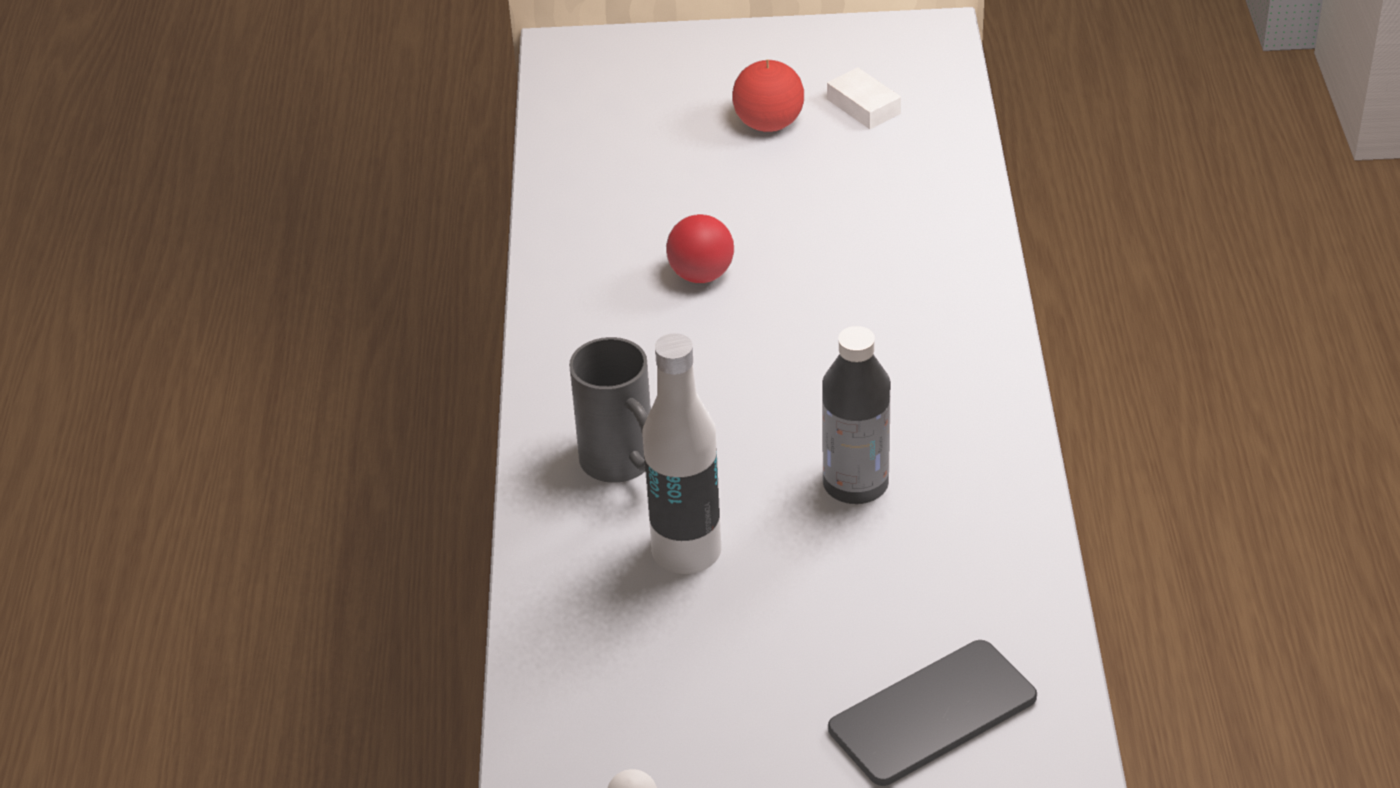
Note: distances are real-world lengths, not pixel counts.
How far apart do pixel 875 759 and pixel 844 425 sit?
0.30m

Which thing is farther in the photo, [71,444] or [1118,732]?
[71,444]

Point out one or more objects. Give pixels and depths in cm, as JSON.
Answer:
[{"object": "mug", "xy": [610, 407], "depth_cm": 205.1}, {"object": "bottle", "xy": [856, 421], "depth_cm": 201.4}]

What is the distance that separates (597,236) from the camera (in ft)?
7.77

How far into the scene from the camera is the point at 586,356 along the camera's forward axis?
2.09m

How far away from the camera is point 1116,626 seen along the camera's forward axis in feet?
9.68

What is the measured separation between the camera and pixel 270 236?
141.31 inches

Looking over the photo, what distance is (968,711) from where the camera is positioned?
74.57 inches

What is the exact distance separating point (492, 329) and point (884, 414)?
1.46 metres

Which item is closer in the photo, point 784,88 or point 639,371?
point 639,371

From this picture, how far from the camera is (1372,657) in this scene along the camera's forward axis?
9.503ft

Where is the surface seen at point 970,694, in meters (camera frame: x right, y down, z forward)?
(0.215, 0.239, 1.907)

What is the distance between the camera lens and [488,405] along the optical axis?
129.65 inches

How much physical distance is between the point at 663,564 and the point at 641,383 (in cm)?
15.6

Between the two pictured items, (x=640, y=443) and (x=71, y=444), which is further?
(x=71, y=444)

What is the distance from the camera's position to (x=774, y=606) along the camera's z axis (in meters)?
2.00

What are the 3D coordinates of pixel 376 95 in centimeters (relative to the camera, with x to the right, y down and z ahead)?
(-52.0, -47.9, 384.8)

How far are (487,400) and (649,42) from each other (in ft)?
2.71
